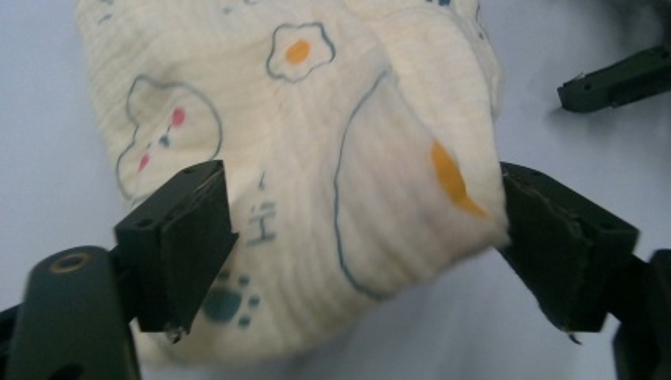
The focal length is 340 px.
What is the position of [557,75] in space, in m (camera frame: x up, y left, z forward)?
(0.066, -0.127, 0.195)

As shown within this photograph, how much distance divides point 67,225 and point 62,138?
4.1 centimetres

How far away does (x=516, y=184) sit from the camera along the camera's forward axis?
3.40 inches

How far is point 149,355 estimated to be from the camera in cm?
10.7

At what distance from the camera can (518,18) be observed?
0.208 meters

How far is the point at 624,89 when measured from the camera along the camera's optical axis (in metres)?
0.156

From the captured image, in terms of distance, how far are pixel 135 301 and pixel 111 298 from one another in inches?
0.52

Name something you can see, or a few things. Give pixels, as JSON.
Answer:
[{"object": "cream cloth", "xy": [317, 159]}]

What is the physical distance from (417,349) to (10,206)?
0.572 feet

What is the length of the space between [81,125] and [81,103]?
0.012 metres

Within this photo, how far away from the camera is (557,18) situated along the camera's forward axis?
212 millimetres

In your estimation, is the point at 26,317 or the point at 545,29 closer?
the point at 26,317

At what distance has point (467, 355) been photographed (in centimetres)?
13.7

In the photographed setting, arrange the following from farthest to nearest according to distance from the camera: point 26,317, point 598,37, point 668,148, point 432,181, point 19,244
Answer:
1. point 598,37
2. point 668,148
3. point 19,244
4. point 432,181
5. point 26,317

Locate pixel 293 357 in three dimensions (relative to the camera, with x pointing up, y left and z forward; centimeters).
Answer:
(-6.4, 1.6, 13.1)

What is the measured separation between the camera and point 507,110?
18.2 centimetres

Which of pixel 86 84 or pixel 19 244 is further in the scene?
pixel 86 84

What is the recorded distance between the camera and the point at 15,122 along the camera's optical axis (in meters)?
0.151
